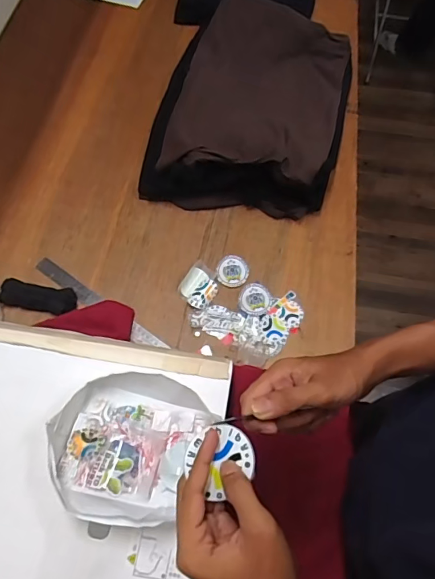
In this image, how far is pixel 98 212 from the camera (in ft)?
2.931

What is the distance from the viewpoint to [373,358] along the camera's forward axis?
0.415 m

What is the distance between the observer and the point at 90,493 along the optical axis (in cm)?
51.1

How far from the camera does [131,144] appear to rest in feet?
3.150

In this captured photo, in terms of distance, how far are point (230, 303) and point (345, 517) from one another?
0.386m

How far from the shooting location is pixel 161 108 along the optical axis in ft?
3.244

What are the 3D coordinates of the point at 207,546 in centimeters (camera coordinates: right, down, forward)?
(-0.6, 19.1, 33.3)

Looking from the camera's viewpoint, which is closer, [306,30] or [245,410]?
[245,410]

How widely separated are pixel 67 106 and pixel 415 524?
102.6cm

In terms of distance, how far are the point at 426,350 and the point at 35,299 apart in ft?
2.098

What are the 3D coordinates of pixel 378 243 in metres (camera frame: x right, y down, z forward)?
(0.663, -0.189, 1.758)

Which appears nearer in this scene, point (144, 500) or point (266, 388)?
point (266, 388)

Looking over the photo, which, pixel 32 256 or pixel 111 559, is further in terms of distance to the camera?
pixel 32 256

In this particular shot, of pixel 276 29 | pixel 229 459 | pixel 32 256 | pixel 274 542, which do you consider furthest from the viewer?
pixel 276 29

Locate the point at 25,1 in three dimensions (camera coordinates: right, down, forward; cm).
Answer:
(-46.5, -70.4, 108.8)

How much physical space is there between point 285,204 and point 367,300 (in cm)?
92.7

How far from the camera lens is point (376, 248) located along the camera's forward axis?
1750 mm

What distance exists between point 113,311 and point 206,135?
0.357 metres

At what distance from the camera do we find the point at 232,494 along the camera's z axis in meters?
0.342

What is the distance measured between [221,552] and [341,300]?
562 mm

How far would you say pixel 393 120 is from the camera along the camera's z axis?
6.619 ft

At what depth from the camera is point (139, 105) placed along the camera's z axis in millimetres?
1018

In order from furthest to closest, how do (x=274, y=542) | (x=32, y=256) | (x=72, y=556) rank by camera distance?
1. (x=32, y=256)
2. (x=72, y=556)
3. (x=274, y=542)
